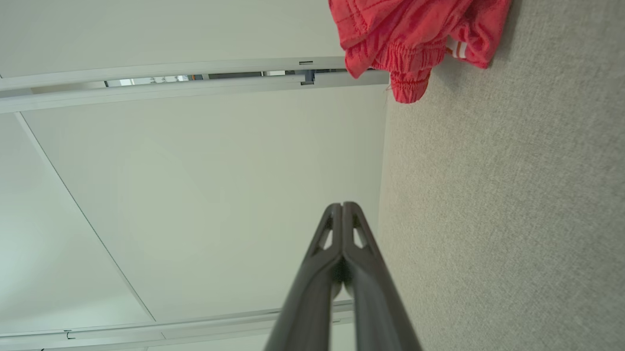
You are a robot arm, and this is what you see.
Of the spot at x=420, y=163 and the spot at x=562, y=97, the camera is farther from the spot at x=420, y=163.
Of the two, the spot at x=83, y=268 and the spot at x=144, y=72, the one nearest the camera is the spot at x=144, y=72.
The range offset of the spot at x=113, y=122 beyond the spot at x=482, y=12 is 62.5 cm.
The range from the camera to the spot at x=28, y=99 is 71.9 cm.
Taking depth into account, the spot at x=83, y=268 and the spot at x=420, y=163 are 118.3 cm apart.
